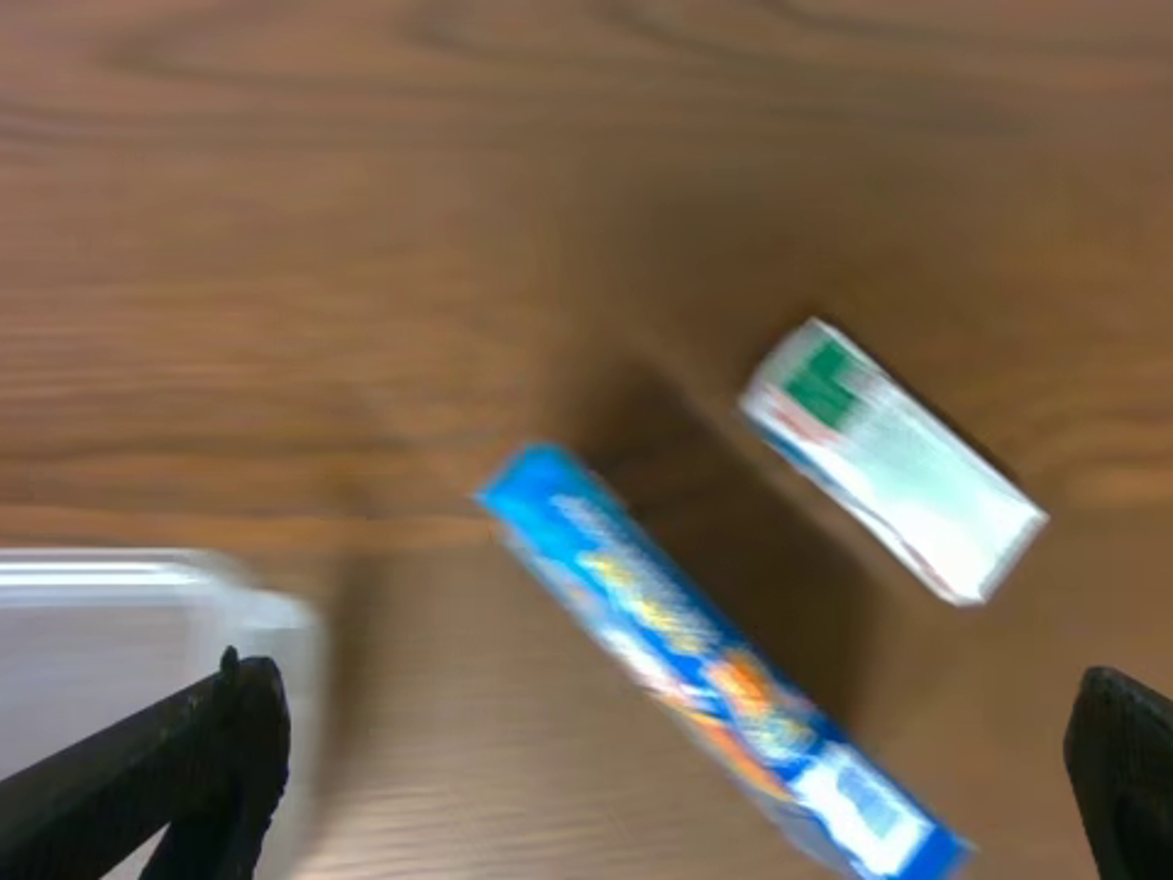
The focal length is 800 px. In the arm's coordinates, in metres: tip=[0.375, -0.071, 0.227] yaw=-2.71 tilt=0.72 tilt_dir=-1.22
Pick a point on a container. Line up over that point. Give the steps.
Container: pixel (54, 636)
Spot straight below the gripper: (636, 687)
Offset right in the image ~ -0.229 m
Offset up in the image ~ 0.017 m
Image right, in the arm's axes = (cos(yaw), sin(yaw)) = (cos(-2.71), sin(-2.71)) = (-0.908, -0.418)
Image up, in the arm's axes = (-sin(yaw), cos(yaw)) = (0.418, -0.908)
Move = offset right * image right + offset up * image up = -0.229 * (-0.908, -0.418) + 0.017 * (0.418, -0.908) = (0.215, 0.080) m
Goal = tip + move = (0.375, -0.071) + (0.215, 0.080) = (0.590, 0.009) m
Length of the move = sqrt(0.215**2 + 0.080**2) = 0.229 m
Lined up to begin with (within 0.02 m)? 0.229 >= 0.02, so no
